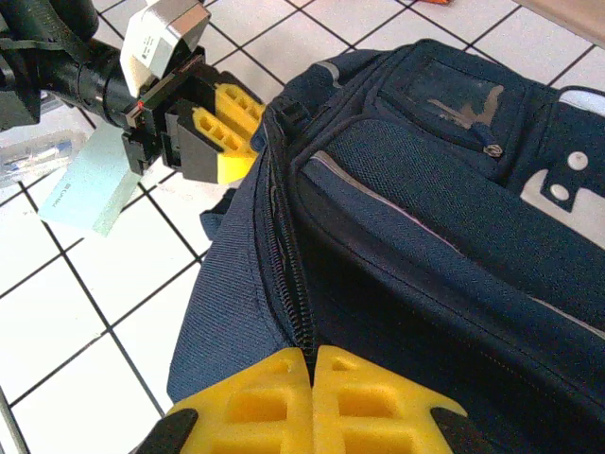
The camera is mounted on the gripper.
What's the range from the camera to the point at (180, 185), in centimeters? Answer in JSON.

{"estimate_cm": 39.5}

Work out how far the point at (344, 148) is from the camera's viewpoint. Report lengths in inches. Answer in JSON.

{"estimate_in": 12.1}

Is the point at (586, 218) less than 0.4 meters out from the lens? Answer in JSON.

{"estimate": true}

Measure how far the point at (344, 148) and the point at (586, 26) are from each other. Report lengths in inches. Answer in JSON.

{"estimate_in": 15.0}

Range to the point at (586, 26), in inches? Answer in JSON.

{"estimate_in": 17.5}

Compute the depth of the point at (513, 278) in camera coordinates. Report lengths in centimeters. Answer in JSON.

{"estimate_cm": 28.0}

